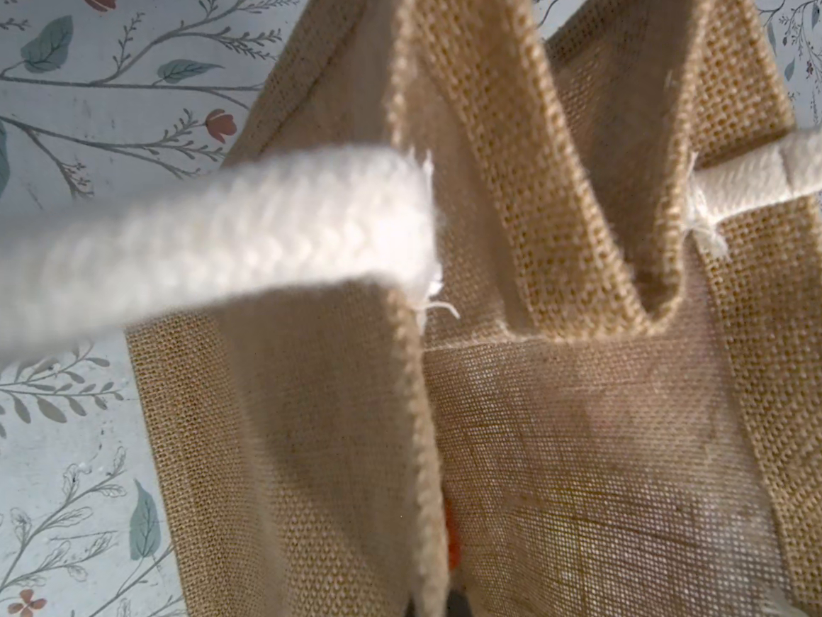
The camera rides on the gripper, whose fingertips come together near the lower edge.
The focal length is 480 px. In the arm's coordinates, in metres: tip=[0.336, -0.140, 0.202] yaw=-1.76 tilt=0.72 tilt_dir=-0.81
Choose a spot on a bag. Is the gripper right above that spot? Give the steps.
Bag: at (635, 410)
Going straight down, the gripper lands at: (280, 474)
Gap right in the picture ~ 0.092 m
Gap up in the picture ~ 0.035 m
Picture right, in the arm's axes = (cos(yaw), sin(yaw)) = (cos(-1.76), sin(-1.76)) = (-0.188, -0.982)
Picture up, in the arm's axes = (-sin(yaw), cos(yaw)) = (0.982, -0.188)
Move = gap right * picture right + gap up * picture up = 0.092 * (-0.188, -0.982) + 0.035 * (0.982, -0.188) = (0.017, -0.097) m
New position = tip + move = (0.336, -0.140) + (0.017, -0.097) = (0.353, -0.237) m
Distance to move = sqrt(0.017**2 + (-0.097)**2) = 0.098 m
Lined up (within 0.02 m)? 0.098 >= 0.02, so no
